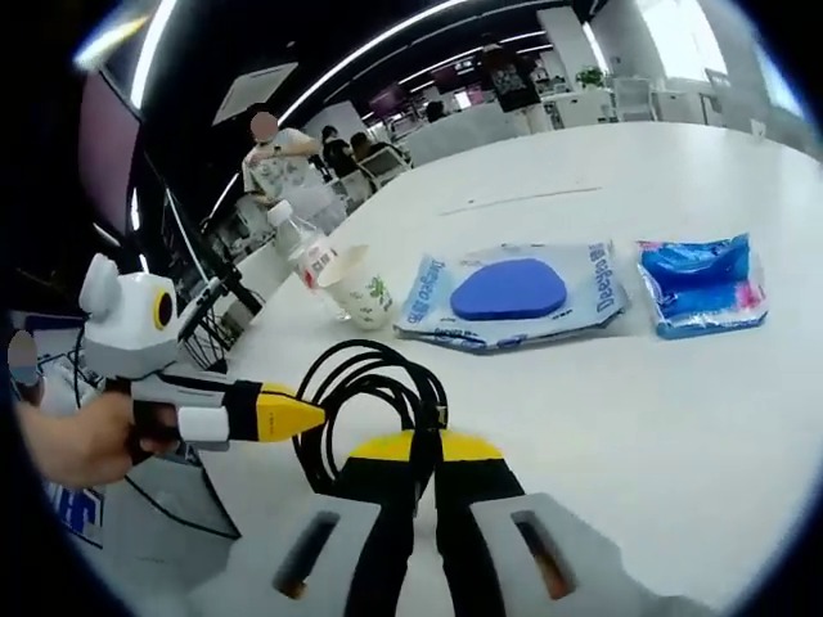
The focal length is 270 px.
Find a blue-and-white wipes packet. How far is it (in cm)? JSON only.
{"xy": [596, 301], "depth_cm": 18.4}
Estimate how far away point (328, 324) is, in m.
0.375
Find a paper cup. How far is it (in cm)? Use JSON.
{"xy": [347, 279], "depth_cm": 26.0}
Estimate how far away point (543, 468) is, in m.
0.132
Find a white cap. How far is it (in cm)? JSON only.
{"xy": [280, 212], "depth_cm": 27.2}
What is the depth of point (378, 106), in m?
2.824
